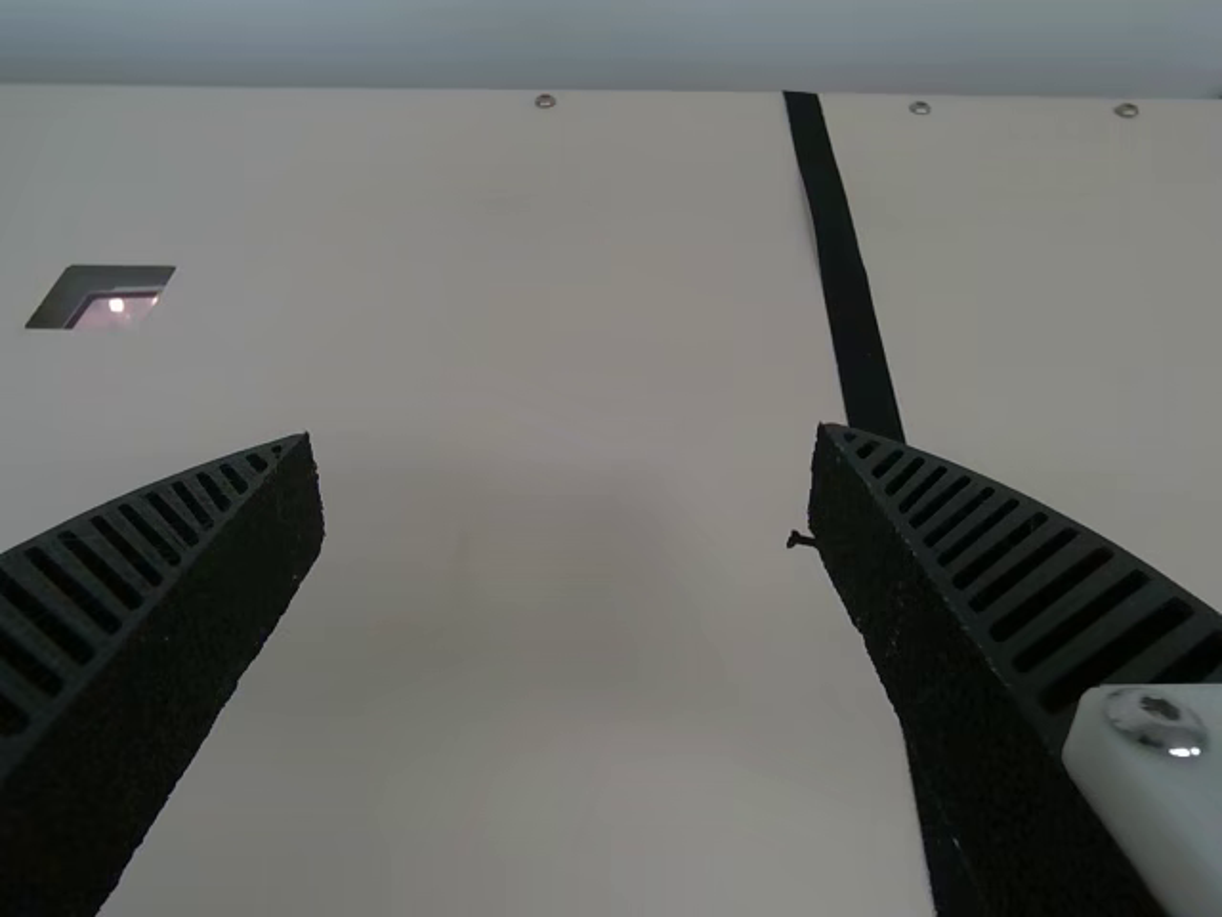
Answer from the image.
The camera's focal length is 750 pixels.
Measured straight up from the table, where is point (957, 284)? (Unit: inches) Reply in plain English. Its height is 0.0 in.
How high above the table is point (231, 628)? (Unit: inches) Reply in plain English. It's 7.0 in up.
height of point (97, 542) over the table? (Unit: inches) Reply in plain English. Its height is 7.5 in.
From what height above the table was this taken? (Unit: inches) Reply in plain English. The camera is at 10.4 in.
